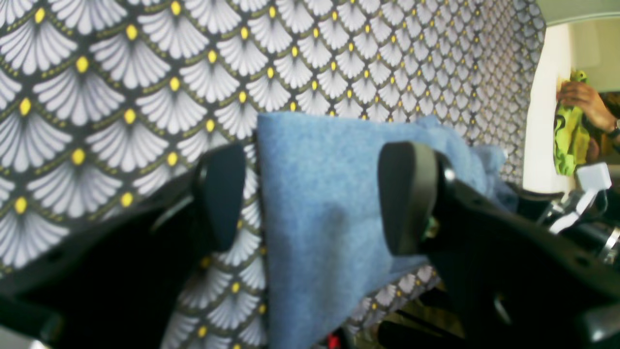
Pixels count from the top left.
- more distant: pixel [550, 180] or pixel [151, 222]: pixel [550, 180]
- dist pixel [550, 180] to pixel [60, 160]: 90cm
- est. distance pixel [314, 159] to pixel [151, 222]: 11cm
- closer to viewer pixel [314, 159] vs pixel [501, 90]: pixel [314, 159]
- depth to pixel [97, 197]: 12cm
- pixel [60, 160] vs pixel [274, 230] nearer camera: pixel [60, 160]
